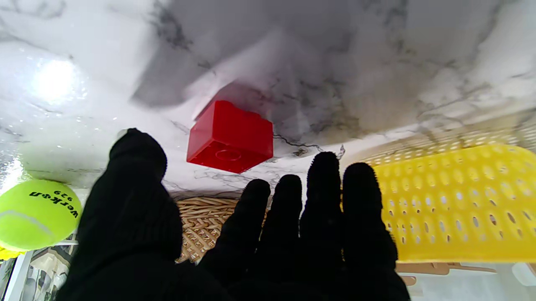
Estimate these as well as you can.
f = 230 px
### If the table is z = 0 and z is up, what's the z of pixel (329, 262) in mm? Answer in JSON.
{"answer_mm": 69}

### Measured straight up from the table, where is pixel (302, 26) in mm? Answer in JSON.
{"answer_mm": 0}

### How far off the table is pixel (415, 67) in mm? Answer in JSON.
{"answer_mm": 0}

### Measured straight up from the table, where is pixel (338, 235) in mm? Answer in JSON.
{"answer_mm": 57}

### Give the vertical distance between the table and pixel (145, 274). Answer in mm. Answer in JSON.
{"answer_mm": 70}

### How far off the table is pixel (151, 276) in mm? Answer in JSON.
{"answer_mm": 71}

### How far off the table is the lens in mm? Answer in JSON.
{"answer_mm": 66}

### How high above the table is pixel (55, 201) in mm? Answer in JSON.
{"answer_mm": 23}

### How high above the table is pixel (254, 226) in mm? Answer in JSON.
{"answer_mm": 52}

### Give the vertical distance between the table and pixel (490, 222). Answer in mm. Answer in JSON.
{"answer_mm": 52}

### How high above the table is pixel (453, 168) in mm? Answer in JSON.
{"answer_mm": 19}

